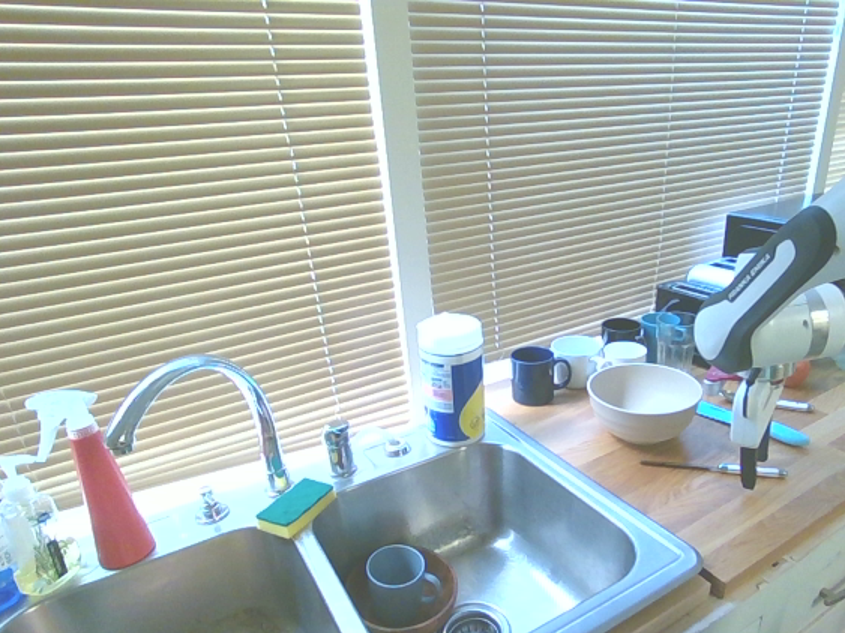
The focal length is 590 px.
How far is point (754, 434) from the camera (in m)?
0.774
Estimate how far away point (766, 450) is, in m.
0.917
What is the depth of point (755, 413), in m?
0.767
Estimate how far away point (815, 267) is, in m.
0.548
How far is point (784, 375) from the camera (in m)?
0.796
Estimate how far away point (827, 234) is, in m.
0.529
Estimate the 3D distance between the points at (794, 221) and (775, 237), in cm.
2.8
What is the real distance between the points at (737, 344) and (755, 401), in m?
0.142
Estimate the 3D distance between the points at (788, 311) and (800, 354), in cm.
5.6
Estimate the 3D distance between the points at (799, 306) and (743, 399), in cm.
14.3
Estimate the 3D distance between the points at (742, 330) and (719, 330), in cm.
3.2
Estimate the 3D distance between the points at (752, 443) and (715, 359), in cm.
16.0
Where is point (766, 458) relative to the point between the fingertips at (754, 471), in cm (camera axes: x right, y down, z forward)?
3.0, -1.7, 2.3
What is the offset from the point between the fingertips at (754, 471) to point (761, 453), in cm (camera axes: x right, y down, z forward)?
2.4, -2.3, 2.5
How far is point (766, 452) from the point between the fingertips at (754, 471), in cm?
4.3
